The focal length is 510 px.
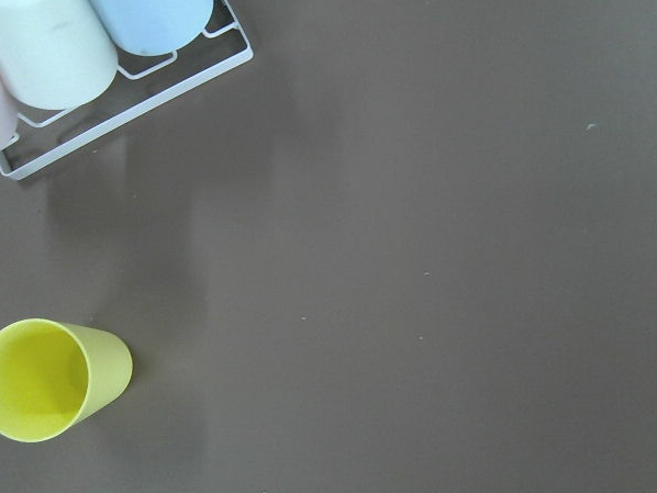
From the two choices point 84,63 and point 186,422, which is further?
point 186,422

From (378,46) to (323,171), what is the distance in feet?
0.378

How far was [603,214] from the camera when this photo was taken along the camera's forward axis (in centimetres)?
39.2

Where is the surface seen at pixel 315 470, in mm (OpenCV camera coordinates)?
(-9, 169, 383)

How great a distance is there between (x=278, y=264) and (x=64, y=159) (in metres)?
0.203

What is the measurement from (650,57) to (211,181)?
36.8 cm

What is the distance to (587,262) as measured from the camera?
38.8 centimetres

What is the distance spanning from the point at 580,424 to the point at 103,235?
39.9 centimetres

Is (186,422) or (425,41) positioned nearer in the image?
(186,422)

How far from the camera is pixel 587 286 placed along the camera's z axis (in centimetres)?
38.6

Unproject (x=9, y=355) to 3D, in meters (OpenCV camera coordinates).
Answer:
(-0.216, 0.074, 0.345)

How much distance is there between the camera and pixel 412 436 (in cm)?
38.1

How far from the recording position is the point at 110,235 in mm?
420

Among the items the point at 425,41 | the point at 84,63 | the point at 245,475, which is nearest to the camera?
the point at 84,63

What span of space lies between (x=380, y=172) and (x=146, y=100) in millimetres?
200

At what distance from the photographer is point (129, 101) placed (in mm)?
431

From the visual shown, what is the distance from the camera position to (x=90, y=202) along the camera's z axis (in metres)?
0.425

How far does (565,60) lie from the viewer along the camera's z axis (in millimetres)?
411

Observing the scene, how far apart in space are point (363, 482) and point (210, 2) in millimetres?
358

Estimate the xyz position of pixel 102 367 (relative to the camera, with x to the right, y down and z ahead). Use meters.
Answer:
(-0.153, 0.082, 0.348)

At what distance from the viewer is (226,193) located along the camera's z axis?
0.417 m

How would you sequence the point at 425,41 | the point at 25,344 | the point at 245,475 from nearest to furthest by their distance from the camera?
the point at 25,344 < the point at 245,475 < the point at 425,41
